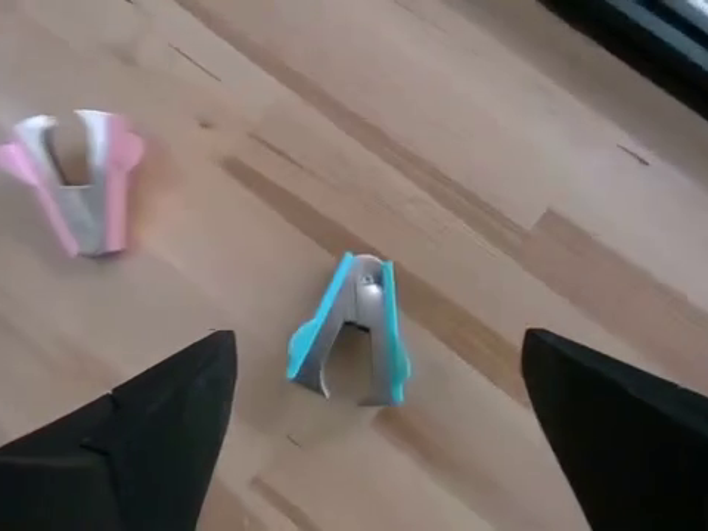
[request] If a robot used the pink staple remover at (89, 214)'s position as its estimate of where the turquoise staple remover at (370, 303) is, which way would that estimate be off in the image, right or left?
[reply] Left.
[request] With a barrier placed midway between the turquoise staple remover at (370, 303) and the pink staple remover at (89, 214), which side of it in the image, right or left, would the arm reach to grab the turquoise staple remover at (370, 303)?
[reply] Right.
